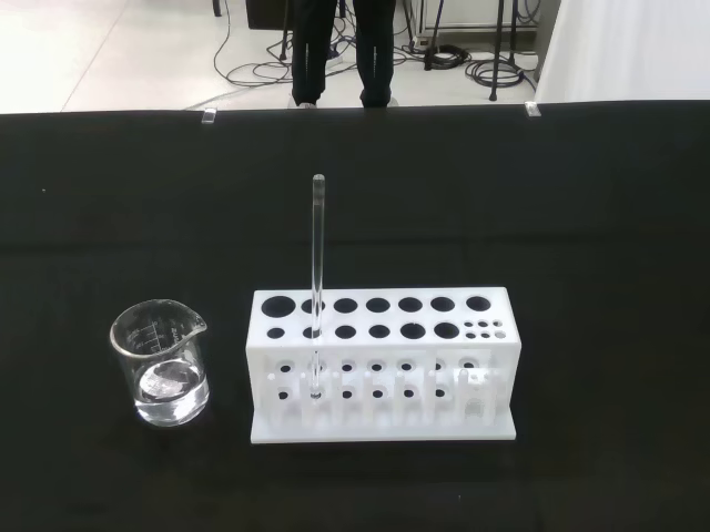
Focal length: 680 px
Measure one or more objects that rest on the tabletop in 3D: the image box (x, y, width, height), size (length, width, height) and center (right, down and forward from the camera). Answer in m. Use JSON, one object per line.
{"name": "white test tube rack", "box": [246, 288, 275, 155], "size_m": [0.224, 0.098, 0.090], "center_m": [0.024, 0.088, 0.600]}
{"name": "glass beaker", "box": [110, 299, 99, 128], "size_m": [0.071, 0.068, 0.101], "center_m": [-0.165, 0.087, 0.595]}

